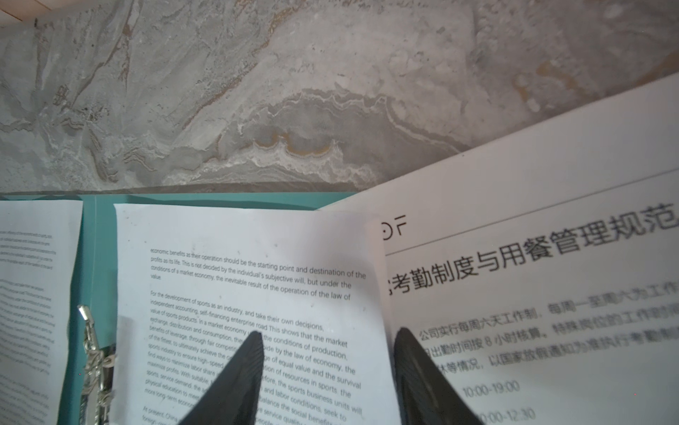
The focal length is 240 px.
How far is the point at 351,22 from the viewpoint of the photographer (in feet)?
0.42

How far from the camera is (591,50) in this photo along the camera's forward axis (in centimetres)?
9.5

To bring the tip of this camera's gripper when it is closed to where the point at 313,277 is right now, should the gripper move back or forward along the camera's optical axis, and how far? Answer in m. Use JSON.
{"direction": "forward", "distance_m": 0.033}

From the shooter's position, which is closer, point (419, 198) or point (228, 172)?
point (419, 198)

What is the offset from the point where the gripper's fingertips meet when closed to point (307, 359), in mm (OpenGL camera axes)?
(-7, -24, -31)

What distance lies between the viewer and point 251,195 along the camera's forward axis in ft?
0.47

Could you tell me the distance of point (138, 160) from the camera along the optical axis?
0.18 metres

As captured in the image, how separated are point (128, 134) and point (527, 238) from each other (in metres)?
0.26

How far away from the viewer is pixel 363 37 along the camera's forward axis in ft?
0.42

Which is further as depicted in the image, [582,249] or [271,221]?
[271,221]

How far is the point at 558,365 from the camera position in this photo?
3.69 inches

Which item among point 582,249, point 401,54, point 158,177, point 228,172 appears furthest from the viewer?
point 158,177

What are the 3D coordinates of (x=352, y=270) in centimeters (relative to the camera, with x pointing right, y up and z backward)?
(1.5, -2.9, -12.1)

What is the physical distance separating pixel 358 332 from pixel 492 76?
128 millimetres

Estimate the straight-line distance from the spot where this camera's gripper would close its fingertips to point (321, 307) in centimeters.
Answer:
3.0

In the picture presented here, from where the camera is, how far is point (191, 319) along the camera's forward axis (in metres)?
0.15

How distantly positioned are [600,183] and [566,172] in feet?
0.04

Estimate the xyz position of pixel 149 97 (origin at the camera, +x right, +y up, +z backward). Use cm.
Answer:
(-13.1, 7.9, -17.9)

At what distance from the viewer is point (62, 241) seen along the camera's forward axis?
20.2cm

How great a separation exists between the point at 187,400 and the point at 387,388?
12.7cm

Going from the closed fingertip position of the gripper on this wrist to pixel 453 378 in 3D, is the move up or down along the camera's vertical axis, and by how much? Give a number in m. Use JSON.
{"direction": "down", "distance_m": 0.020}

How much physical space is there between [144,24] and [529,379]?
1.026 ft

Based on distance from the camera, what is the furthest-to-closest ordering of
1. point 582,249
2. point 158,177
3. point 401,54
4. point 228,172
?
point 158,177 > point 228,172 > point 401,54 > point 582,249

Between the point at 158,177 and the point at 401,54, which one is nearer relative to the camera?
the point at 401,54

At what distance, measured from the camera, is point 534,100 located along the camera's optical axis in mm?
101

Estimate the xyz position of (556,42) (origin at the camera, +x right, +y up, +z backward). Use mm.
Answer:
(98, 65, -99)

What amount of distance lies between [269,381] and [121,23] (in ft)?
0.91
